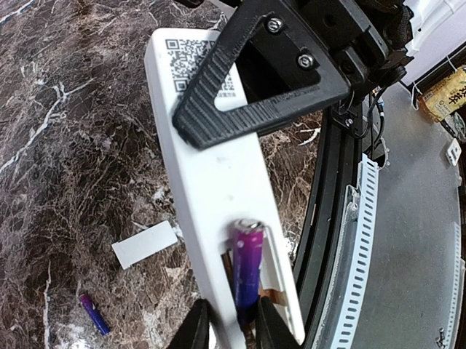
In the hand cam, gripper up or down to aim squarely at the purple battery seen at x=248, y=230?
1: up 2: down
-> 1
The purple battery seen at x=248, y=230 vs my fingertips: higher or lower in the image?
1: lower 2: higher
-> 2
